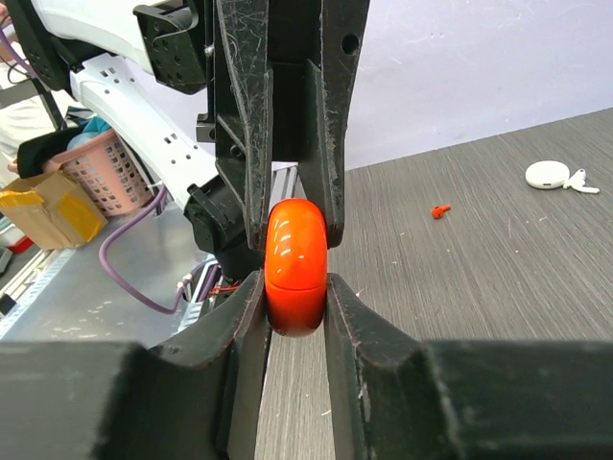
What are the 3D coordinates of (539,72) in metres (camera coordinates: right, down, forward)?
(0.388, -0.262, 0.628)

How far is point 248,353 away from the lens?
0.092m

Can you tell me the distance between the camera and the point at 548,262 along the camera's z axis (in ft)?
1.309

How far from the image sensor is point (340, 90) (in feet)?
0.483

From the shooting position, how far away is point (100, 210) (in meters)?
0.796

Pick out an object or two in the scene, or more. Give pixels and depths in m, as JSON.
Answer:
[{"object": "white earbud", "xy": [581, 187], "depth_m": 0.466}, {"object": "white round case", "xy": [548, 174], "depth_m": 0.491}]

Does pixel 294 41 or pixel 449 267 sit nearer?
pixel 294 41

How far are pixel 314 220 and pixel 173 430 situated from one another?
83mm

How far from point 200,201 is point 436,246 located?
28.8 centimetres

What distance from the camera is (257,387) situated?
11.1 centimetres

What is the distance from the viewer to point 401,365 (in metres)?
0.042

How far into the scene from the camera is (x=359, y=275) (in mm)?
468

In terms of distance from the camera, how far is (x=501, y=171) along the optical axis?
1.812 ft

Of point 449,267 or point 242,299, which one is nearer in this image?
point 242,299

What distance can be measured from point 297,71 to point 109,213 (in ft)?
2.529

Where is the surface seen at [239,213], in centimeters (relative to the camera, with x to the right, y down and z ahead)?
(-7.9, -1.9, 44.2)

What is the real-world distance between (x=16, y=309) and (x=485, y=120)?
89.0 centimetres

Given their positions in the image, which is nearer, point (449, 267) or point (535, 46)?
point (449, 267)
